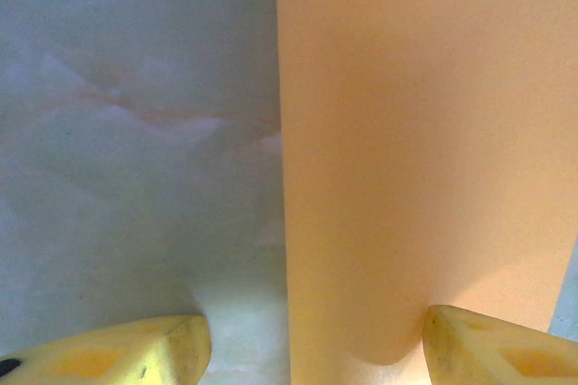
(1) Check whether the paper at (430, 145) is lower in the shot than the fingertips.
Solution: no
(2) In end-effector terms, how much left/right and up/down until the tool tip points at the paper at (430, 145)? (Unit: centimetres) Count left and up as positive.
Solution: -2.7, +3.8
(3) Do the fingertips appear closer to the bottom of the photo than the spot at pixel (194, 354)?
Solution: no
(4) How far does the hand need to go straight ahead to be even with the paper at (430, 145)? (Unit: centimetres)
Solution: 1.1
